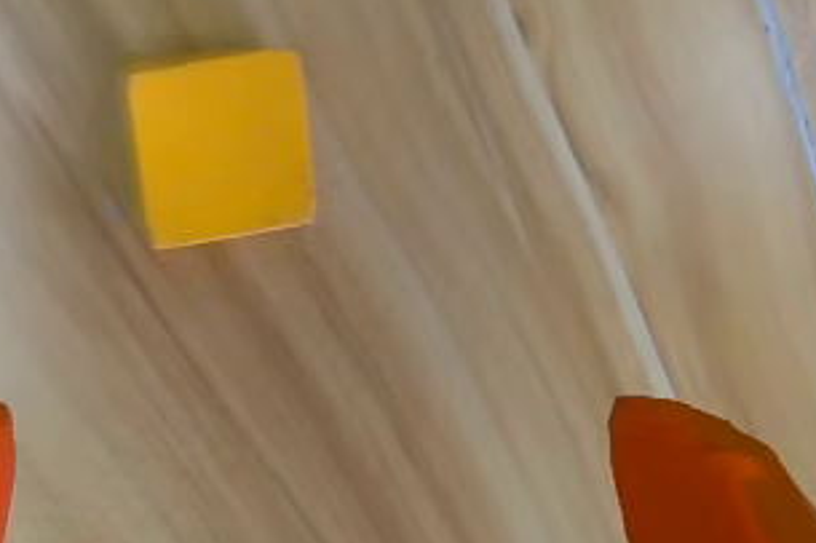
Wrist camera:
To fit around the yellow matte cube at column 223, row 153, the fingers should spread 4 cm.
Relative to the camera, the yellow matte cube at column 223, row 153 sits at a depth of 23 cm.
